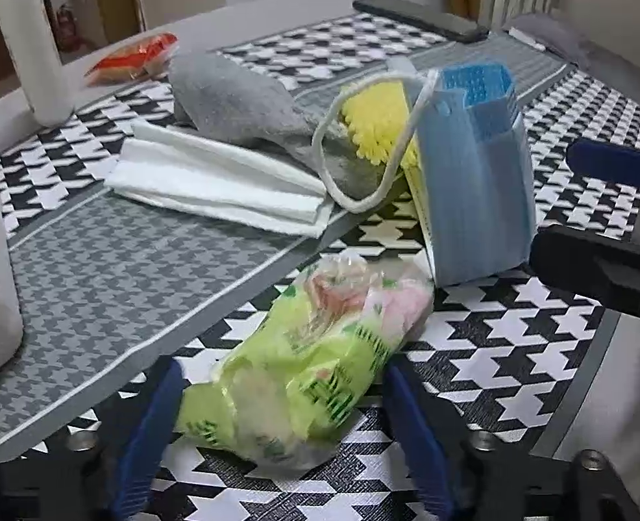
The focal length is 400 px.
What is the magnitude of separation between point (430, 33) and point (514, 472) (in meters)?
0.440

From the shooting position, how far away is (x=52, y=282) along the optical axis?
0.155 m

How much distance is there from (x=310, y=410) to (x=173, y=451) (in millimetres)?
52

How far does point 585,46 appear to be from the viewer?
1240 millimetres

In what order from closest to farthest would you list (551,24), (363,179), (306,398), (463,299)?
1. (306,398)
2. (463,299)
3. (363,179)
4. (551,24)

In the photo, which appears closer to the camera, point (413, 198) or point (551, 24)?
point (413, 198)

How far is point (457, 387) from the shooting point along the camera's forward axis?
13.2 cm

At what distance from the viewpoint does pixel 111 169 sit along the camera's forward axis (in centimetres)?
21.0

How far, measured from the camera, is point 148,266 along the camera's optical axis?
6.41 inches

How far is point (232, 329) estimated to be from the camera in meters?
0.144

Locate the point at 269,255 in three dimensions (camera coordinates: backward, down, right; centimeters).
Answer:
(-16.9, -0.2, -2.2)

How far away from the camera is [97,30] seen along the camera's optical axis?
7.206ft

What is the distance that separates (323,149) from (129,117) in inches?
6.45

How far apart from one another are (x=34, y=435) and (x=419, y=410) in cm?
13.2

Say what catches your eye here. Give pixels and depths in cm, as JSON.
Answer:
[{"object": "crumpled green plastic packet", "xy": [317, 364], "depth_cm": 10.3}, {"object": "red packet", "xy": [135, 55], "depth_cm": 28.6}, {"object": "grey sock", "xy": [233, 104], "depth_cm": 18.7}, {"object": "white folded cloth", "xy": [213, 182], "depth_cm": 18.7}, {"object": "white pump bottle", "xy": [25, 26], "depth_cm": 18.5}]

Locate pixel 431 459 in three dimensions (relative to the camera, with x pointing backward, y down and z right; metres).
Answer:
(-0.078, 0.043, 0.025)

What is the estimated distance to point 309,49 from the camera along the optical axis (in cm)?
32.9
